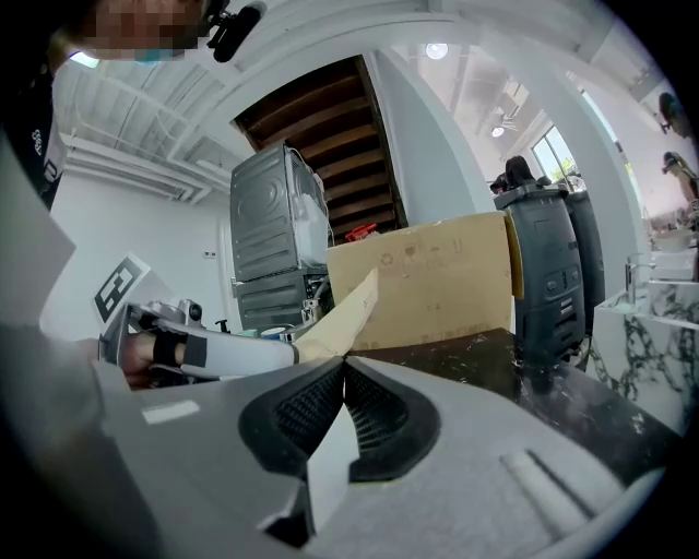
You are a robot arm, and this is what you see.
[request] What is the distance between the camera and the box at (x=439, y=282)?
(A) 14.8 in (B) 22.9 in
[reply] (A)
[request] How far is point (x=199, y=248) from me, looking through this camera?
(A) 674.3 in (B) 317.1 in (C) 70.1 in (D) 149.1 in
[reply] (C)
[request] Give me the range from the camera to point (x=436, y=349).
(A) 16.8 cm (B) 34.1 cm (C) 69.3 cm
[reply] (B)
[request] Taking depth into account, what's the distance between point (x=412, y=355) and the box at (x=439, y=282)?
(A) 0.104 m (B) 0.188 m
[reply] (B)
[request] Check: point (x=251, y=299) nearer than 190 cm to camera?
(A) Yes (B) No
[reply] (A)
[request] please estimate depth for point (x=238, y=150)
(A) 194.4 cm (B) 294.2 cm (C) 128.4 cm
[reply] (C)
